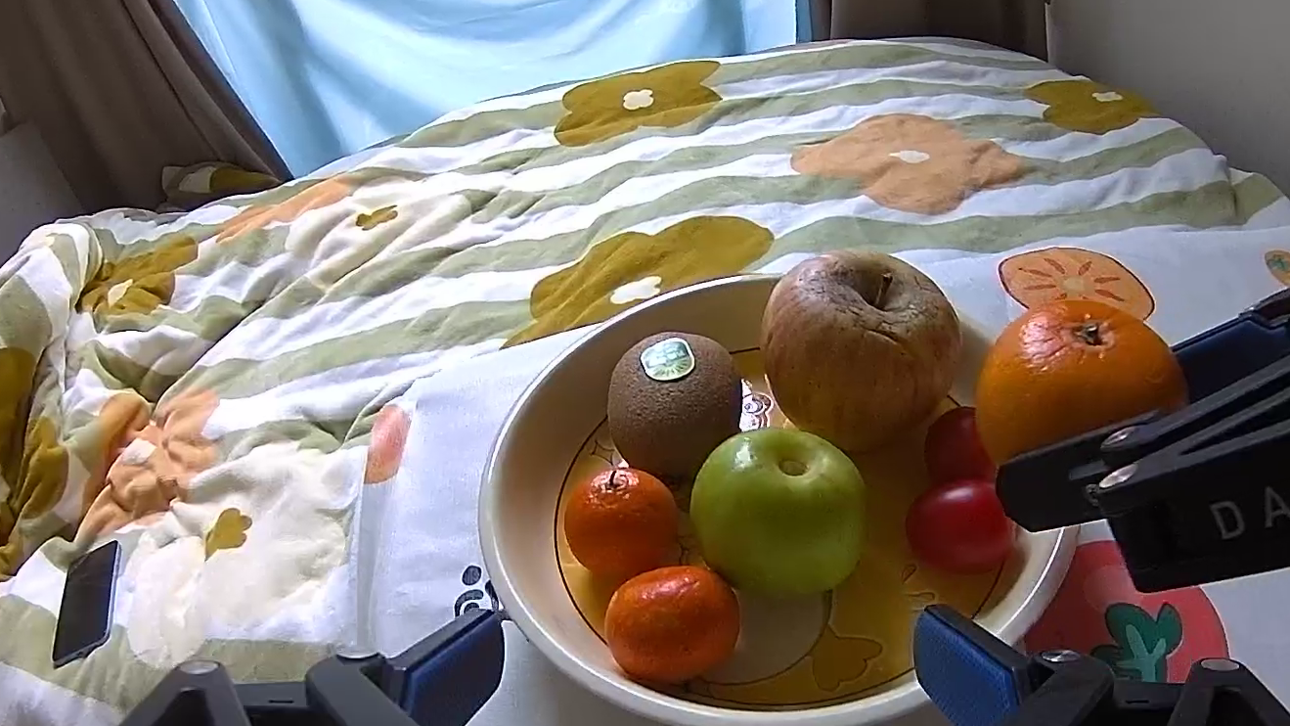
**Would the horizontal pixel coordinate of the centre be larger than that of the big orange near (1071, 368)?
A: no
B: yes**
A

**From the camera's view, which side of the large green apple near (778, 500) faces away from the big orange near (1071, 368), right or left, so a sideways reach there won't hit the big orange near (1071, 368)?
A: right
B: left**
B

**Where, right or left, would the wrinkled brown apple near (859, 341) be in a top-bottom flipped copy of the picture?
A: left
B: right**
B

